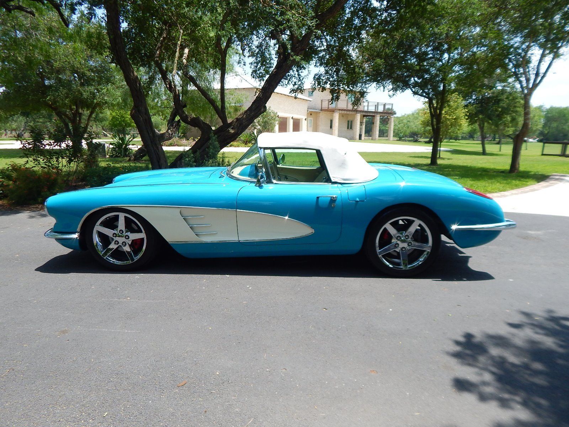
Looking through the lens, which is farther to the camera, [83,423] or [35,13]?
[35,13]

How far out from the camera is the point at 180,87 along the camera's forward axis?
2020 cm

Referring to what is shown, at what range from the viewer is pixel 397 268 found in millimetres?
4398

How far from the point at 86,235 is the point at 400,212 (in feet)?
10.9

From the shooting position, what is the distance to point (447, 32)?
15648 mm

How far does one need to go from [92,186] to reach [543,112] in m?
68.4

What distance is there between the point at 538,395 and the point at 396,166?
11.4ft

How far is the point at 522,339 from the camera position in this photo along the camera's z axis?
3182 mm

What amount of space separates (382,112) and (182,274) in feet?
181

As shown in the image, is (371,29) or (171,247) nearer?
(171,247)

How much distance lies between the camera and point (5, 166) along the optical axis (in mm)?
15539

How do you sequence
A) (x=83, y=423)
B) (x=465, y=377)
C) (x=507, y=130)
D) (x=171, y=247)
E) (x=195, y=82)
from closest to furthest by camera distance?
(x=83, y=423) → (x=465, y=377) → (x=171, y=247) → (x=195, y=82) → (x=507, y=130)

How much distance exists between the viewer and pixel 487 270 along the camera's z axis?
4684 millimetres

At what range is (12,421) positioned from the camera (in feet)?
7.48

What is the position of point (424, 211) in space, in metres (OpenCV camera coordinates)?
(1.45, -0.02, 4.34)

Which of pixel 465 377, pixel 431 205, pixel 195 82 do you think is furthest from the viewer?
pixel 195 82

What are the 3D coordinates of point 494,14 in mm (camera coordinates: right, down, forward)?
(7012, -6644, 14023)

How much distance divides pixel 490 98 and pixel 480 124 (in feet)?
20.7

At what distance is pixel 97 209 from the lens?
4.39 m

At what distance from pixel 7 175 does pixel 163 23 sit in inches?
232

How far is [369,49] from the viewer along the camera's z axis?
54.4 ft

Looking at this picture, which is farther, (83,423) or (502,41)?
(502,41)

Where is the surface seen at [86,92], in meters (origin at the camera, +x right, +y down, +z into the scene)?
(-8.07, -4.93, 17.09)
